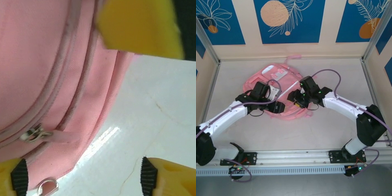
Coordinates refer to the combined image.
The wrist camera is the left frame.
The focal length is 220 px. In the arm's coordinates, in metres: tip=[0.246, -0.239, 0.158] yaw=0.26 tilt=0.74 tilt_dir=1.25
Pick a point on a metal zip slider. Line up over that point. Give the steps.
Metal zip slider: at (35, 134)
Spot straight below the gripper: (49, 154)
Error right in the picture ≈ -0.011 m
Error up in the picture ≈ 0.013 m
Picture right, in the arm's axes = (cos(yaw), sin(yaw)) = (cos(0.26), sin(0.26)) = (0.966, 0.257)
Picture up, in the arm's axes = (-sin(yaw), cos(yaw)) = (-0.257, 0.966)
Move = error right × picture right + error up × picture up = -0.011 × (0.966, 0.257) + 0.013 × (-0.257, 0.966) = (-0.014, 0.010) m
Goal = tip + move = (0.246, -0.239) + (-0.014, 0.010) = (0.232, -0.229) m
Distance to move = √((-0.014)² + 0.010²) = 0.017 m
Lined up to begin with (within 0.02 m)? 0.017 < 0.02, so yes
